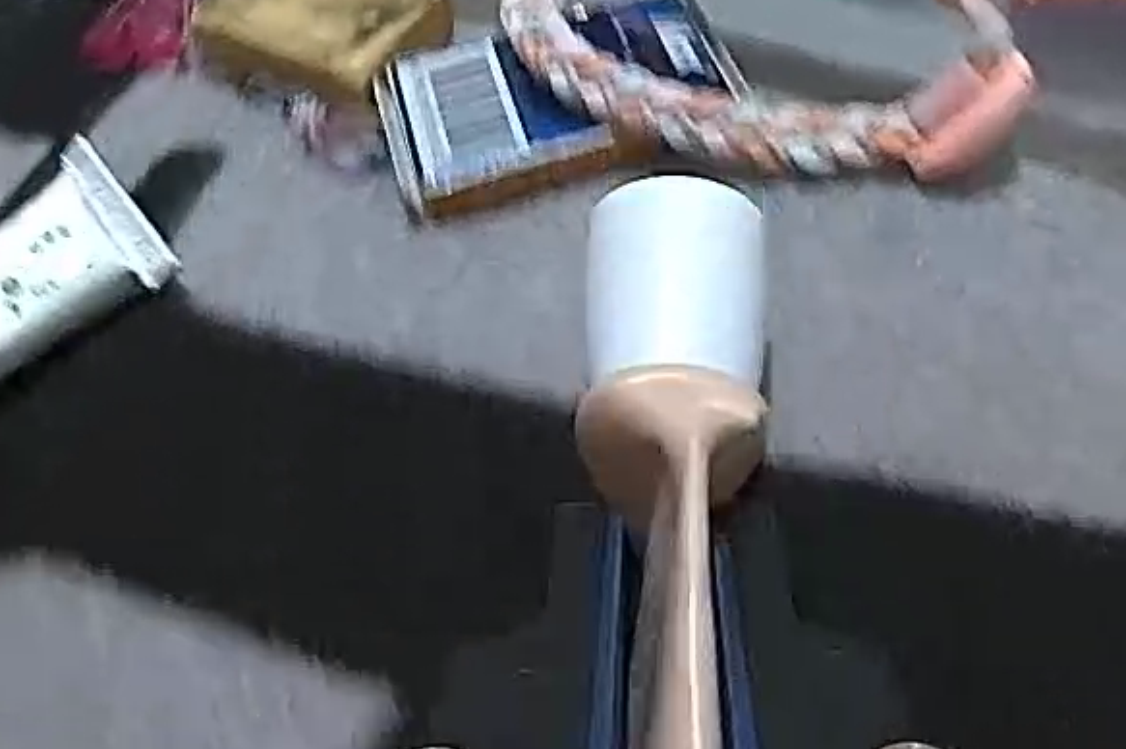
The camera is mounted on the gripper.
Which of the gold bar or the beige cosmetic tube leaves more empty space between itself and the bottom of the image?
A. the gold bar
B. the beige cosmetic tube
A.
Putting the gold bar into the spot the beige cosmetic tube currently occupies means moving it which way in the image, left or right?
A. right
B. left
A.
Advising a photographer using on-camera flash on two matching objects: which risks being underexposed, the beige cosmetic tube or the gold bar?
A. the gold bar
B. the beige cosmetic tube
A.
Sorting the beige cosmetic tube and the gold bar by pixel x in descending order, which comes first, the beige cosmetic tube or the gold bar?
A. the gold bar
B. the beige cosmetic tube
B.
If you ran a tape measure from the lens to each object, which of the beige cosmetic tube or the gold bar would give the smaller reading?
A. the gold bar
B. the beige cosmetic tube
B.
